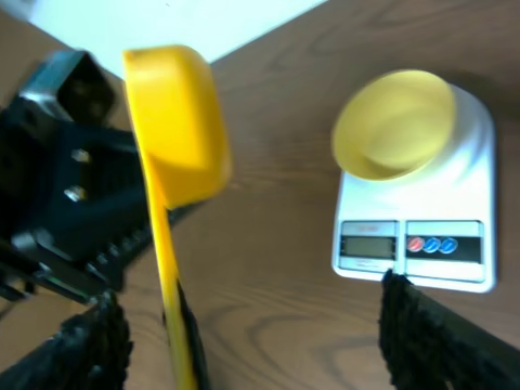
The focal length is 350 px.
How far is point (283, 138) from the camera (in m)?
0.562
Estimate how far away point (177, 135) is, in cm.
11.5
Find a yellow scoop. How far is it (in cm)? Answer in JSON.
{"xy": [170, 87], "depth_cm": 11.1}
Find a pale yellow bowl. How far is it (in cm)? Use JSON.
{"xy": [397, 120], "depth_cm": 37.8}
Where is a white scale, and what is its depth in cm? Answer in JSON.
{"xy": [415, 229], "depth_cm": 34.6}
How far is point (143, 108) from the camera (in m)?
0.112
